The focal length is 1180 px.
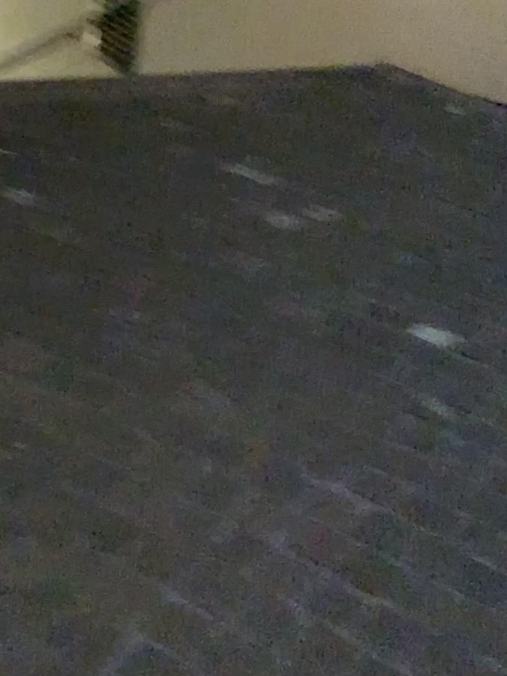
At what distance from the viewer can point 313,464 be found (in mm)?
2301

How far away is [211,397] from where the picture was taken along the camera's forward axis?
8.04 ft

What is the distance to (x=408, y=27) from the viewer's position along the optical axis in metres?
4.72

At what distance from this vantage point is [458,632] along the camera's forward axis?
196 cm

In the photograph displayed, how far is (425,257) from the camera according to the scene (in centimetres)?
320

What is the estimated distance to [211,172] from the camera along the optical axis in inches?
140

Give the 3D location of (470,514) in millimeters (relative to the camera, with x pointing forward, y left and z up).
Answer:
(2239, -395, -323)

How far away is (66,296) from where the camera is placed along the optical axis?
2.76 m

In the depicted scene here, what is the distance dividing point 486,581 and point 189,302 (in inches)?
40.7

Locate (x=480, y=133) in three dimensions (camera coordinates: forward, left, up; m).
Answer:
(4.17, -0.79, 0.72)

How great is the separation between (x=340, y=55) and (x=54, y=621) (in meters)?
3.59

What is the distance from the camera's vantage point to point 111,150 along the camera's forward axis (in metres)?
3.64

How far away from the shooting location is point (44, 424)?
228cm

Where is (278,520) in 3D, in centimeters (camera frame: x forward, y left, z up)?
(214, -4, -32)
